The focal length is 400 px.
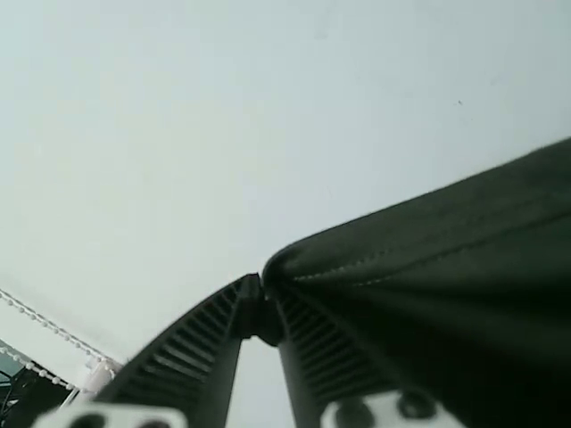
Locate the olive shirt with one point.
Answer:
(446, 267)

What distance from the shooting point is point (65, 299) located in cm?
38.3

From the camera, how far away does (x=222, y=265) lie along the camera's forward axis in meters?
0.337

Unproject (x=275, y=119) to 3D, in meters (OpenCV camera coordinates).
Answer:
(-0.006, -0.066, 0.278)

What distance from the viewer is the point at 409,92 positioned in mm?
258

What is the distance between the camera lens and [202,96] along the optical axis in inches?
11.00

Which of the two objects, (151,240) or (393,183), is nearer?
(393,183)

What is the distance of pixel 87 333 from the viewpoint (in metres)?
0.399

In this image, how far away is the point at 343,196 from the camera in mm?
295

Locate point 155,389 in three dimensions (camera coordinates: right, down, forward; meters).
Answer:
(-0.027, 0.036, 0.084)

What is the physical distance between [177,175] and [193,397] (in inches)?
9.58

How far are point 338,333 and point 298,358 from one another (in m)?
0.012

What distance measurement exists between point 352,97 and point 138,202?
0.185 metres

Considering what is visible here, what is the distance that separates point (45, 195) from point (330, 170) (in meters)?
0.237

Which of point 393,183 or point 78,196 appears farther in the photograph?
point 78,196

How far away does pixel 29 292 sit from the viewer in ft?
1.269

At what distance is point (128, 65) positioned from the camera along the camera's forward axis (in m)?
0.279

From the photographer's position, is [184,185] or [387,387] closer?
[387,387]
